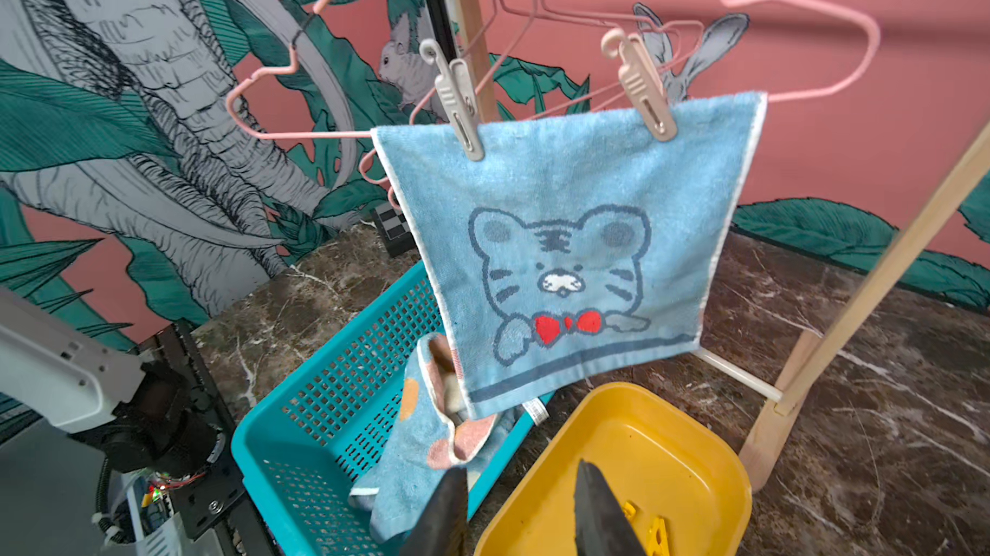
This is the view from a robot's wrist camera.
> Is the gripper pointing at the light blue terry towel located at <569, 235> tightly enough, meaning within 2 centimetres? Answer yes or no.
No
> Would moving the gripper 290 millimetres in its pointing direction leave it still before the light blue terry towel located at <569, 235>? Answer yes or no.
No
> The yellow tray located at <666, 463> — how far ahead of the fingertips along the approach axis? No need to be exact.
20 centimetres
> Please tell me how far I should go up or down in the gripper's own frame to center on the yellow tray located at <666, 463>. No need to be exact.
Down 25 centimetres
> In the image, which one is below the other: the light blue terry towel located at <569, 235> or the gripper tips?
The gripper tips
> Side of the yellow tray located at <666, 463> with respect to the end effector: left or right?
Right
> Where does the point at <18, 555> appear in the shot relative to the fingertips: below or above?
Below
